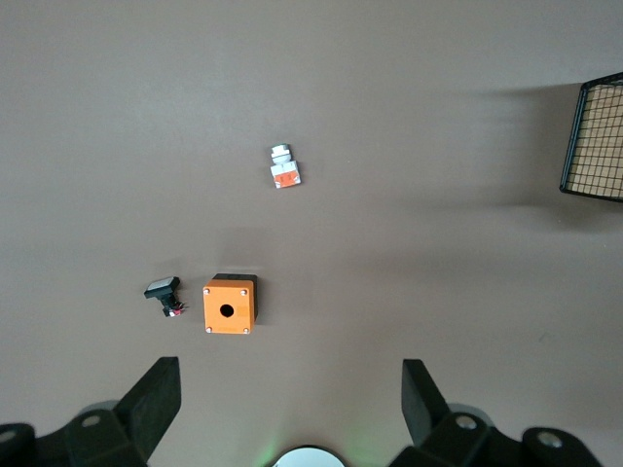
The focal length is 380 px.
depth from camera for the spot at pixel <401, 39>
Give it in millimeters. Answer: about 538 mm
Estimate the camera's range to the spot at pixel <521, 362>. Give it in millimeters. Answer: about 645 mm
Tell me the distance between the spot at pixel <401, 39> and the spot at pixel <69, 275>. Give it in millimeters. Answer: about 661 mm
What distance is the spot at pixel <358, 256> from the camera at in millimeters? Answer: about 616 mm
